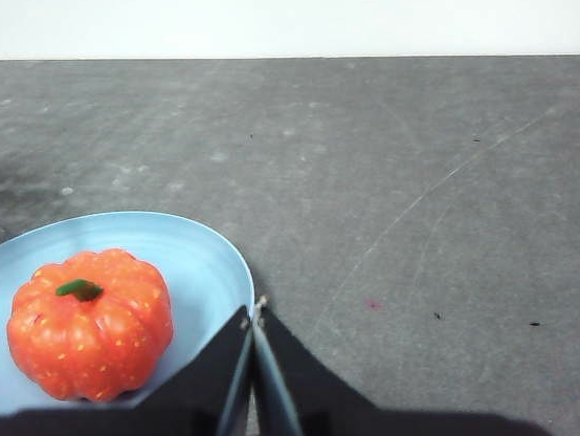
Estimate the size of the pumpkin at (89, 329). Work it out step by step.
True size ≈ 7.9 cm
Opposite edges: (81, 251), (97, 401)
Size in pixels = √((97 − 81)² + (401 − 251)²) = 151 px
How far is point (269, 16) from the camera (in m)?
0.711
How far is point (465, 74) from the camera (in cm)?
61.3
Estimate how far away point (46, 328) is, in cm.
21.8
